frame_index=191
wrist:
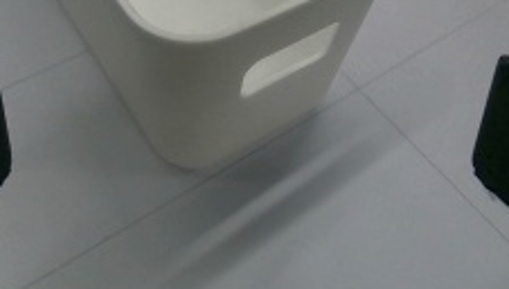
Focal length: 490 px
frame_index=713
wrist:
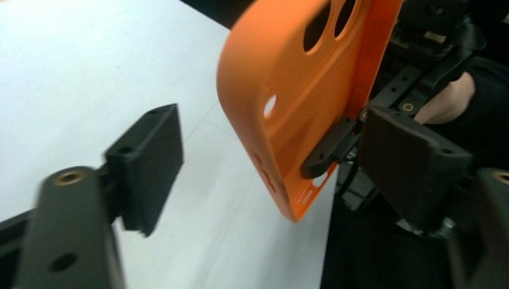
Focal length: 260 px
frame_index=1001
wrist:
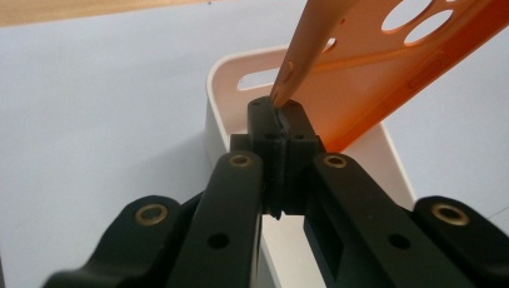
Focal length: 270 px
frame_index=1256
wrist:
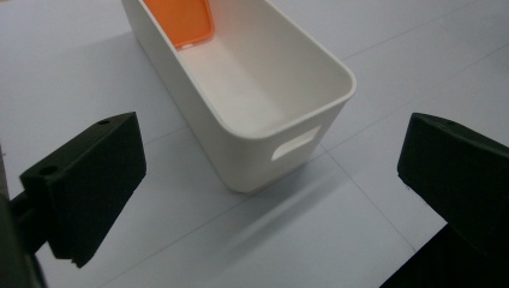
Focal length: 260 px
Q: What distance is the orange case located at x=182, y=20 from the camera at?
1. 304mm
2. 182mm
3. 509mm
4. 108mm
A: 1
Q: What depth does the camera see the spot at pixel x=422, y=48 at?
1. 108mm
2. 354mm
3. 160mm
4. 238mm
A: 2
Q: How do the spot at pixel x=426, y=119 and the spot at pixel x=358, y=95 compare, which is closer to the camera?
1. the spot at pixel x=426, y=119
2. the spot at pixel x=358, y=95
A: 1
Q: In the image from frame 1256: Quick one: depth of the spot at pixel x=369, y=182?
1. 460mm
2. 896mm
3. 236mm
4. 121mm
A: 3
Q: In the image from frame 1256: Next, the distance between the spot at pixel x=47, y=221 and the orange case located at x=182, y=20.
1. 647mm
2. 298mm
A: 2
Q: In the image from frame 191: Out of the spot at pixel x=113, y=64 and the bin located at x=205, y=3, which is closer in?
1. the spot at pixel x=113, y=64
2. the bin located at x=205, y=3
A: 1
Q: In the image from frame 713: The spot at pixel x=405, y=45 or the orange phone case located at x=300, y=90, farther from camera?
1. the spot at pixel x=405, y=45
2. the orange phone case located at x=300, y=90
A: 1
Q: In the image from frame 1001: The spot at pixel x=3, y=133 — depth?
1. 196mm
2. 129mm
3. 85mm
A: 1
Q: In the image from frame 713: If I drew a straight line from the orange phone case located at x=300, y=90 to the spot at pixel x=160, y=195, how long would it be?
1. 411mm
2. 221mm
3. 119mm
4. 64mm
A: 4
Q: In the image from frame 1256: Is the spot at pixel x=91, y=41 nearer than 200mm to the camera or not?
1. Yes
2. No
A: 2
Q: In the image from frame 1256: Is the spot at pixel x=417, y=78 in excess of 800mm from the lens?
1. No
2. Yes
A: 1
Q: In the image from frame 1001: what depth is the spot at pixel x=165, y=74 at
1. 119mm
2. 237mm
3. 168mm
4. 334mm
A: 2
